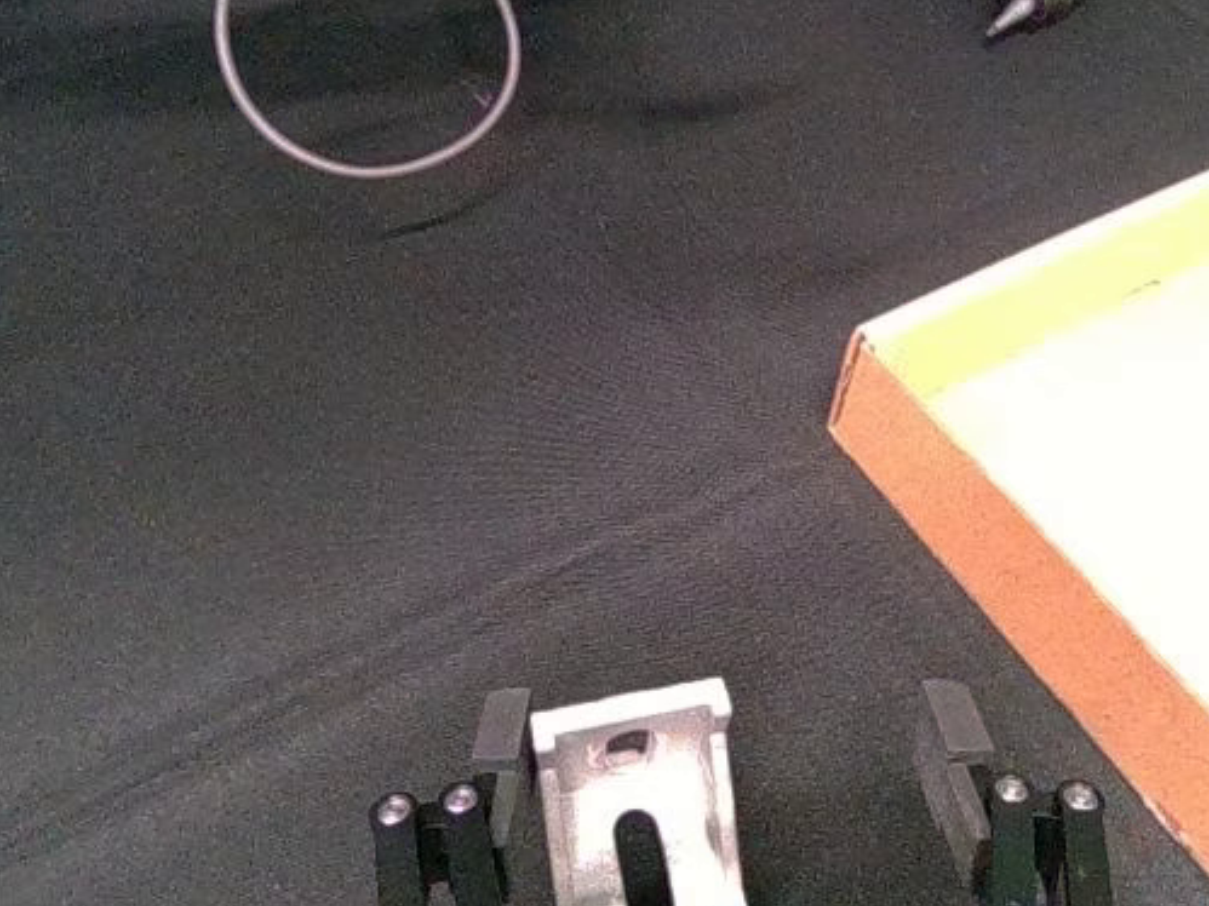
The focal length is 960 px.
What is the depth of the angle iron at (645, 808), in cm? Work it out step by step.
Actual size ~ 3.6 cm
Edge pixels: (544, 826), (732, 794)
Size in the image = sqrt((732 - 544)**2 + (826 - 794)**2) = 191 px
Distance = focal length * actual size / size in the image = 960 * 3.6 / 191 = 18.1 cm
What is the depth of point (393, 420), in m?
0.254
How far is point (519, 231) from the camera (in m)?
0.302
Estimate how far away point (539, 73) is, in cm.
35.5
